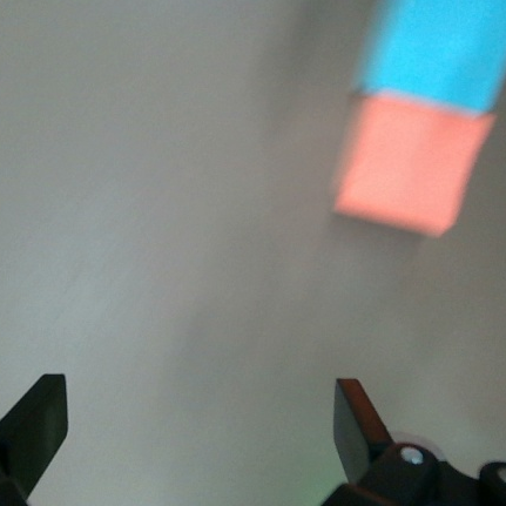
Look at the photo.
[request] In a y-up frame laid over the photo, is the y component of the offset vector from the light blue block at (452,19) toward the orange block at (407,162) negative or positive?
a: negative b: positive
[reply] a
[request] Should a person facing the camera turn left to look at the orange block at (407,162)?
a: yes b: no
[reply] a
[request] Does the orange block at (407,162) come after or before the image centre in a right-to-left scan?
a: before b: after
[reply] a
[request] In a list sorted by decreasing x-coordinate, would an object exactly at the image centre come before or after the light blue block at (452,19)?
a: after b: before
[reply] a
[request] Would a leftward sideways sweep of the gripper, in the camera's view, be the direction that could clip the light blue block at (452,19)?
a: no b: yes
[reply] a
